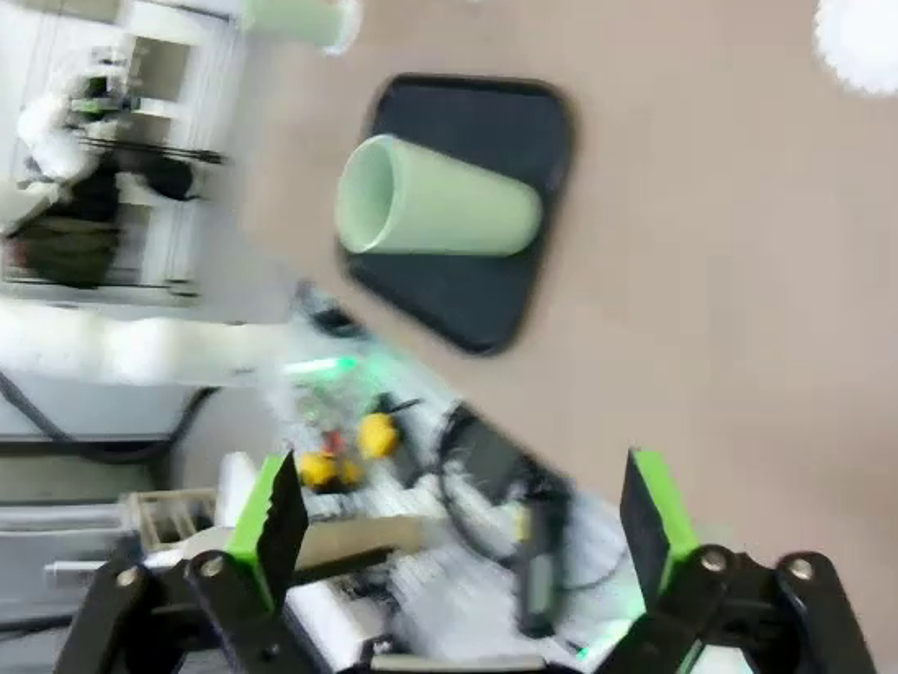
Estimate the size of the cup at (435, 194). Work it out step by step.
True span ≈ 17.8 cm
Endpoints: (338, 193), (539, 197)
Span in pixels = √((539 - 338)² + (197 - 193)²) = 201 px
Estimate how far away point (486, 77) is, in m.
0.563
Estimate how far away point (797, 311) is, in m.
0.342
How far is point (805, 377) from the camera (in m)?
0.335
